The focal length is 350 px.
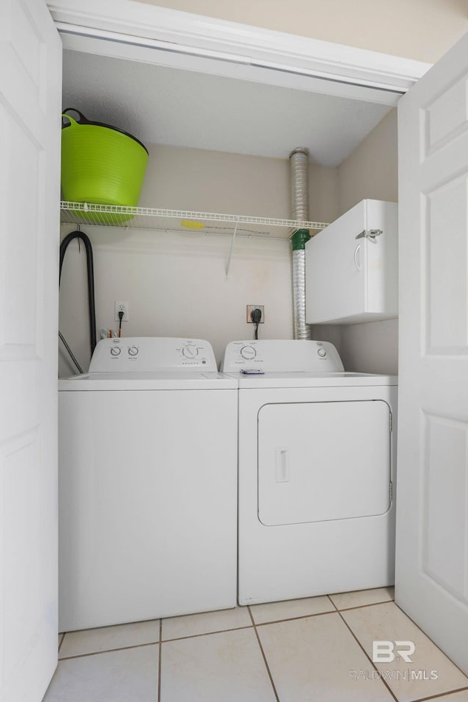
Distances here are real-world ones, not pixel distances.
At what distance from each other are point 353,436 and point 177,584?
871 mm

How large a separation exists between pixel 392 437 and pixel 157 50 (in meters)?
1.71

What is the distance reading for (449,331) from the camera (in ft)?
3.79

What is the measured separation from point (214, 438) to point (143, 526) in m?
0.40

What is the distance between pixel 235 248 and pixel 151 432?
4.49ft

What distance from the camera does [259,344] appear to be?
1958 millimetres

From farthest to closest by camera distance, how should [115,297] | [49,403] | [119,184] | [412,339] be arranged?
[115,297], [119,184], [412,339], [49,403]

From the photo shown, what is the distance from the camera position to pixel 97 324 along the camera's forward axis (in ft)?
6.78

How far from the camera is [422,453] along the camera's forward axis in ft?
4.22

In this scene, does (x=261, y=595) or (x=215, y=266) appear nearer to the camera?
(x=261, y=595)

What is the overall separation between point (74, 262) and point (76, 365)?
0.59 metres

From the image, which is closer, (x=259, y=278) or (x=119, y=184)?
(x=119, y=184)

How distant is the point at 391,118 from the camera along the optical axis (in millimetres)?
1888

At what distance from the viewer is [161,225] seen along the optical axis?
6.78 feet

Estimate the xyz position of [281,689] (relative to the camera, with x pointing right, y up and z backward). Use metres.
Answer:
(0.14, -0.98, -1.03)

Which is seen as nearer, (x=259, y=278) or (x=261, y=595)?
(x=261, y=595)

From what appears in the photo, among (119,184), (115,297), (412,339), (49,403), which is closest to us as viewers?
(49,403)

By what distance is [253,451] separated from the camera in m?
1.36

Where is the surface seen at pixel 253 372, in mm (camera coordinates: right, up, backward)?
(98, -108, -1745)

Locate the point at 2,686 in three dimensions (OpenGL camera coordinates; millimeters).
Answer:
(-508, -737, -779)

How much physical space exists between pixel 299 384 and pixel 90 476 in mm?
838

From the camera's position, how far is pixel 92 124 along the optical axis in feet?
5.41

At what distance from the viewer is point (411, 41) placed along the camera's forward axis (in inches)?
53.4
